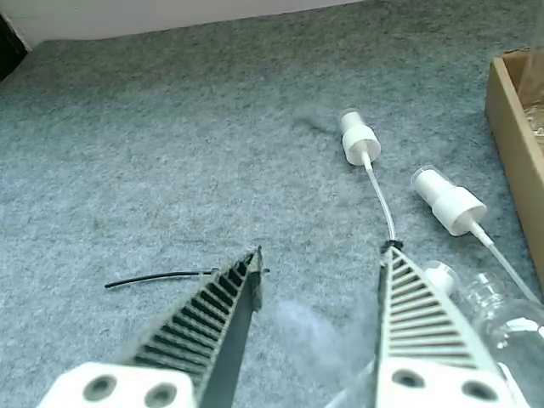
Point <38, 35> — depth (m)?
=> Roughly 0.504 m.
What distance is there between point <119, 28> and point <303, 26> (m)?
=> ~0.239 m
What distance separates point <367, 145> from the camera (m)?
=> It's roughly 0.249 m from the lens.
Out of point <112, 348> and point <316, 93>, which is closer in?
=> I'd say point <112, 348>.
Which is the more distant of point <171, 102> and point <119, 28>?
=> Point <119, 28> is further away.
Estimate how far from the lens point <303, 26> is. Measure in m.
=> About 0.388 m from the camera.
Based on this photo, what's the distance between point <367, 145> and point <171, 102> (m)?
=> Around 0.203 m.
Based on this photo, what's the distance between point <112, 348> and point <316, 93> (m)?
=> Best guess: 0.238 m.
